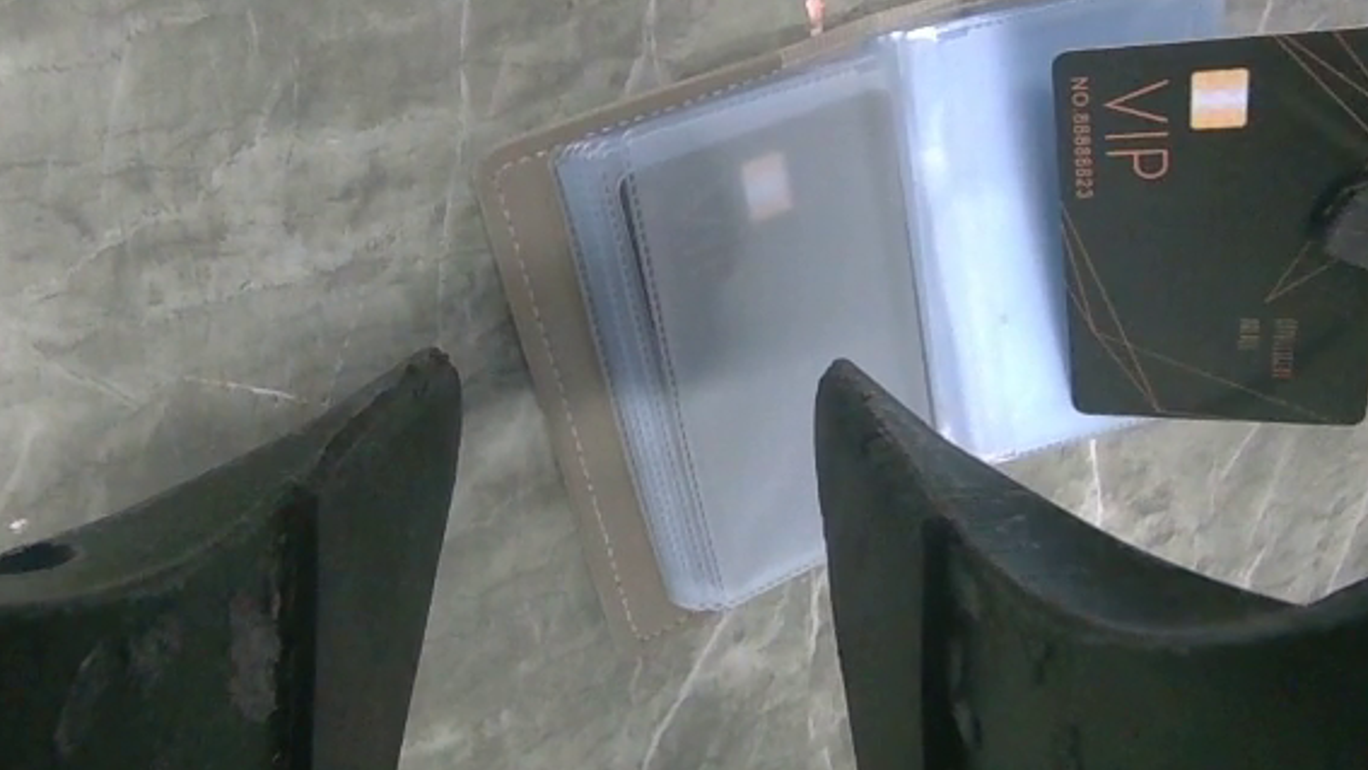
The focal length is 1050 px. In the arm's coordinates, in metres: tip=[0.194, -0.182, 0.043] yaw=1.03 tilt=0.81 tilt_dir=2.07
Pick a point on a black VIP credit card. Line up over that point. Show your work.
Black VIP credit card: pixel (1222, 228)
Going straight down, the gripper lands at: (545, 312)
Offset right in the picture ≈ 0.109 m
Offset up in the picture ≈ 0.014 m
Picture right, in the arm's axes = (cos(yaw), sin(yaw)) = (cos(1.03), sin(1.03)) = (0.515, 0.857)
Picture up, in the arm's axes = (-sin(yaw), cos(yaw)) = (-0.857, 0.515)
Move = offset right × picture right + offset up × picture up = 0.109 × (0.515, 0.857) + 0.014 × (-0.857, 0.515) = (0.044, 0.101) m
New position = tip + move = (0.194, -0.182) + (0.044, 0.101) = (0.238, -0.081) m
Length of the move = √(0.044² + 0.101²) = 0.110 m
Already lined up (within 0.02 m)? 0.110 ≥ 0.02, so no
